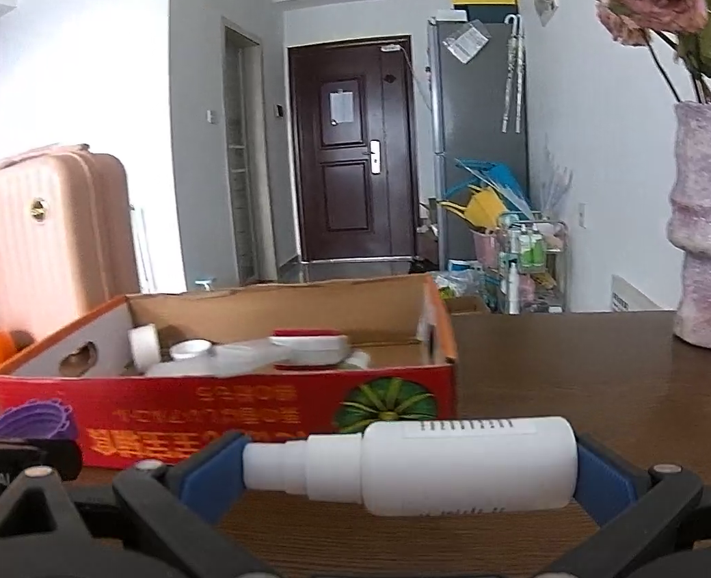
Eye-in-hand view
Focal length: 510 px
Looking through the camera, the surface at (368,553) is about 223mm away.
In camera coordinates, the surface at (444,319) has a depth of 343mm.
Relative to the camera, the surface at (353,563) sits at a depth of 216mm.
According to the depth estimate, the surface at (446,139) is 2889mm from the camera.
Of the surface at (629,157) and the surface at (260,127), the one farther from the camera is the surface at (260,127).
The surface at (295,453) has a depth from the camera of 128mm.
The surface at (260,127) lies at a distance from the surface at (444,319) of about 3976mm.
